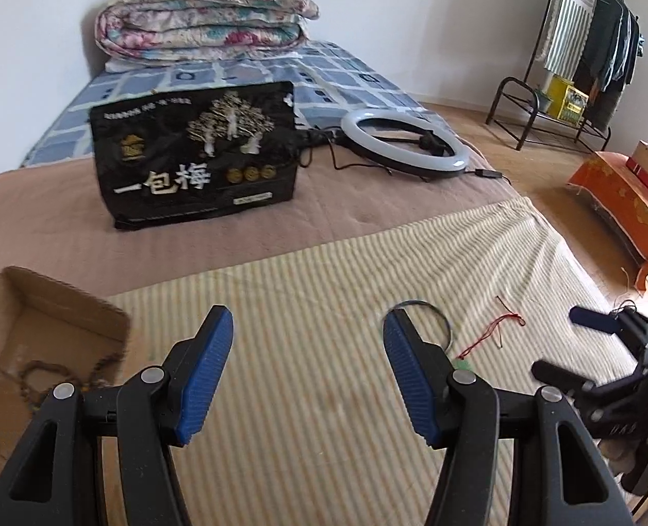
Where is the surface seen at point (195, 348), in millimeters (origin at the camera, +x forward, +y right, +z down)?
(89, -38, 27)

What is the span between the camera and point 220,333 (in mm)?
105

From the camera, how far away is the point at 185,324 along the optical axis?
0.874ft

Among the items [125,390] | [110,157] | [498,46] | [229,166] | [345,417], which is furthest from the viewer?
[498,46]

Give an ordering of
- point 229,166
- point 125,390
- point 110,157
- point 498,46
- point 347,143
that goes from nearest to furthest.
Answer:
point 125,390 → point 110,157 → point 229,166 → point 347,143 → point 498,46

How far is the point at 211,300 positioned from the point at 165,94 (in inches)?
8.58

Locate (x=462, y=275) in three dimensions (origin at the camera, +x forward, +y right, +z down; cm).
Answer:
(35.7, 16.6, 1.8)

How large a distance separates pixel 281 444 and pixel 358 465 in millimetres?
62

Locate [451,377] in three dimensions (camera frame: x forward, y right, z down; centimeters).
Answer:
(8.1, 3.6, 3.3)

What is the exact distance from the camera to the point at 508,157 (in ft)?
4.78

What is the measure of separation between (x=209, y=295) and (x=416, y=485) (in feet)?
0.83

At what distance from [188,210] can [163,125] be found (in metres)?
0.10

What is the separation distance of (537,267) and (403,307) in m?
0.25

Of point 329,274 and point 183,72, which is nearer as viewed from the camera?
point 329,274

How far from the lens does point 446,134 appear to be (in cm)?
58.9

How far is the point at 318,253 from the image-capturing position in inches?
13.64

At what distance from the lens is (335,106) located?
2.234ft

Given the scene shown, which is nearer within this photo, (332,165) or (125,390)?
(125,390)

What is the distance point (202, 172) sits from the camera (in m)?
0.33

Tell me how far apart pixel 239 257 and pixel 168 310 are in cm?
9.7

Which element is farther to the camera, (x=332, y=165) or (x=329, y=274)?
(x=332, y=165)

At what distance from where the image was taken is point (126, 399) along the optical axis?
0.06 m

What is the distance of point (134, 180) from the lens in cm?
29.3
